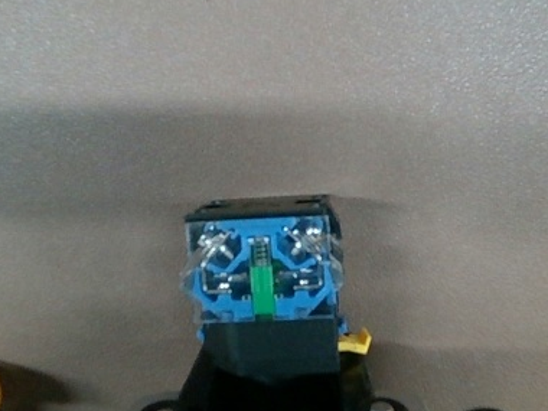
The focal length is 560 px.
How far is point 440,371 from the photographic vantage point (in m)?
0.156

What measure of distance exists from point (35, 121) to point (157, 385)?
82 mm

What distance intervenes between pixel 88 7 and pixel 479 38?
10.4 cm

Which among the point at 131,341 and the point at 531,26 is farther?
the point at 131,341

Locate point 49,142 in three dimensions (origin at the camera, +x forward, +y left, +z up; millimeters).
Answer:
(157, 61, 18)

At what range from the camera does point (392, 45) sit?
14.1cm

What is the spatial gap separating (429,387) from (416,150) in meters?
0.067

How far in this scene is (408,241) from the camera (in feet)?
0.494

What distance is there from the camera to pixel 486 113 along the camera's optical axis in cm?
14.1

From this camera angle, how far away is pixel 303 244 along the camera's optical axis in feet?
0.422

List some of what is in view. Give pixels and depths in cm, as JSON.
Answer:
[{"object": "black button", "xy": [264, 299], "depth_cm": 13.0}]

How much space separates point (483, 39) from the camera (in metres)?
0.138

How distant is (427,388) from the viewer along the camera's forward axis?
0.516ft

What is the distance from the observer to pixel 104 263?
0.162m

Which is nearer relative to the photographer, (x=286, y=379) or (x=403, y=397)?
(x=286, y=379)

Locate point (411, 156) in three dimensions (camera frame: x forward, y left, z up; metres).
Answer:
(0.146, -0.037, 0.013)
